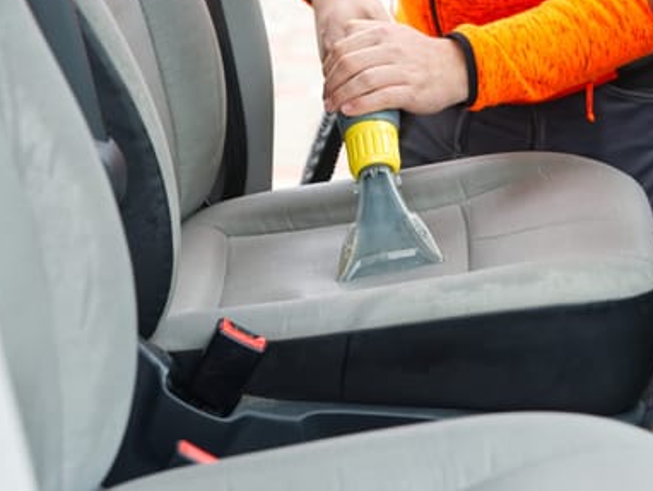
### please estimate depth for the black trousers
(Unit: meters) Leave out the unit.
2.37

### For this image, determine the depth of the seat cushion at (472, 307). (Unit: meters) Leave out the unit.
2.00

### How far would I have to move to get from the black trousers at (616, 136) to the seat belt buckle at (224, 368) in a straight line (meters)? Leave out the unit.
0.63

